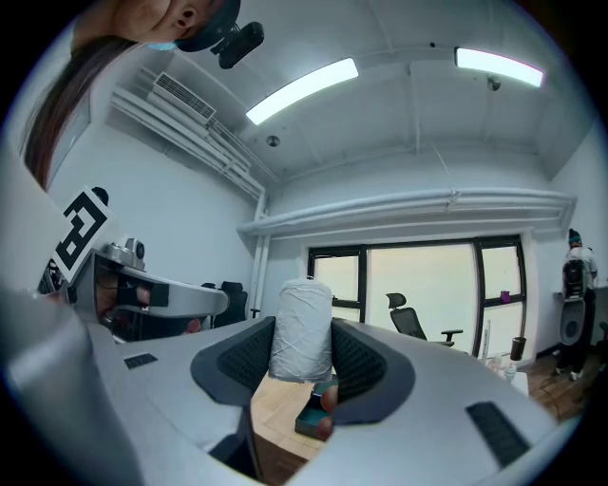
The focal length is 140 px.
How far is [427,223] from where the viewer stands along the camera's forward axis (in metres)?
1.486

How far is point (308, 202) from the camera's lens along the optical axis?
237.7cm

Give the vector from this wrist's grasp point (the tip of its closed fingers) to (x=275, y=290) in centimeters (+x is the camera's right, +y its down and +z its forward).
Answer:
(-49.3, 72.7, 226.5)

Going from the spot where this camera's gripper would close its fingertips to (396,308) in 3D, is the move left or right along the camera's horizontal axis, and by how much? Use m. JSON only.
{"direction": "right", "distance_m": 1.112}

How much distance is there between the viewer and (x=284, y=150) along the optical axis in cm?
227.9

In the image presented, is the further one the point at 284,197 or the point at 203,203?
the point at 284,197

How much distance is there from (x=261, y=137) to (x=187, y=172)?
4.381 ft

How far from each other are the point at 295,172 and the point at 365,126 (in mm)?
1534

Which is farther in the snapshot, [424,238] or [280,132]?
[280,132]

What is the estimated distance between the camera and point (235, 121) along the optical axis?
67.78 inches

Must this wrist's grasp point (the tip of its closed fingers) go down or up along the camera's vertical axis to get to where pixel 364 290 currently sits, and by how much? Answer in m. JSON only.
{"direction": "down", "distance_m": 0.613}

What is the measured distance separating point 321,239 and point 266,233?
0.980 m

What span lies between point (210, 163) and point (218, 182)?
1.348ft

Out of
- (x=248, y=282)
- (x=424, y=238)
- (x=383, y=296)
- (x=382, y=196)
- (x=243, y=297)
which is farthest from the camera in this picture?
(x=248, y=282)

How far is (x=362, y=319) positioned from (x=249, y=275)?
6.945 ft

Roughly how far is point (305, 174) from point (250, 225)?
144.0cm

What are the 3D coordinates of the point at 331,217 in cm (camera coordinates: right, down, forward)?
(34.9, -37.5, 182.7)

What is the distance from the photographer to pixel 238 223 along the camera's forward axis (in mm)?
2466

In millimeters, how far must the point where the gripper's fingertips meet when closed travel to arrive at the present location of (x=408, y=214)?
2099

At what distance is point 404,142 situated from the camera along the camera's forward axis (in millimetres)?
1725

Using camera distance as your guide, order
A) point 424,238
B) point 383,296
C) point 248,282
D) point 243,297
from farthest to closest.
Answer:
point 248,282, point 243,297, point 383,296, point 424,238

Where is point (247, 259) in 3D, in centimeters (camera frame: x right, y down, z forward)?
(-109.6, 25.7, 259.0)

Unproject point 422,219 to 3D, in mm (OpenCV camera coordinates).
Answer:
(1534, -347, 1518)

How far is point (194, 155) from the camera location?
1.507m

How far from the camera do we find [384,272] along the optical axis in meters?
1.935

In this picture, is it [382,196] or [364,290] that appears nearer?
[382,196]

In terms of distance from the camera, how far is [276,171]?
275.7 centimetres
